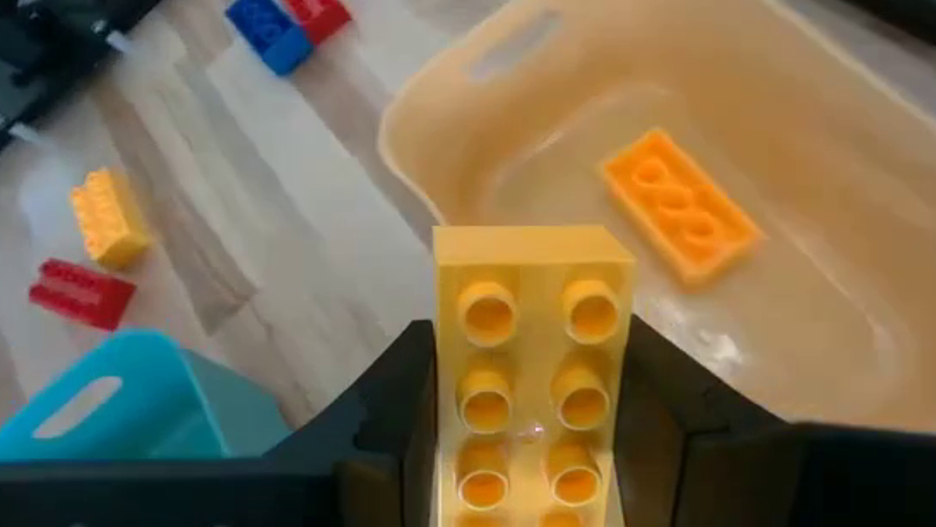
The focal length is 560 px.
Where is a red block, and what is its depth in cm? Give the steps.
Location: (76, 291)
Edges: (72, 318), (88, 270)
Span in the image = sqrt((88 - 72)^2 + (318 - 270)^2) = 51 px
True span ≈ 3.1 cm
Depth = focal length * true span / span in the image = 560 * 3.1 / 51 = 34.0 cm
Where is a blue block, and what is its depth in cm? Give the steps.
Location: (281, 43)
Edges: (252, 45), (287, 15)
Span in the image = sqrt((287 - 252)^2 + (45 - 15)^2) = 46 px
True span ≈ 3.0 cm
Depth = focal length * true span / span in the image = 560 * 3.0 / 46 = 36.5 cm
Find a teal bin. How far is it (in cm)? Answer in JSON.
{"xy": [168, 394], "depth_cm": 27.3}
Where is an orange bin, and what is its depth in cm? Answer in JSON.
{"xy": [647, 43], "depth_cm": 24.9}
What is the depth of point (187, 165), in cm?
37.3
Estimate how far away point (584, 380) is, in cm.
8.6
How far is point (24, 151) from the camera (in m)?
0.443
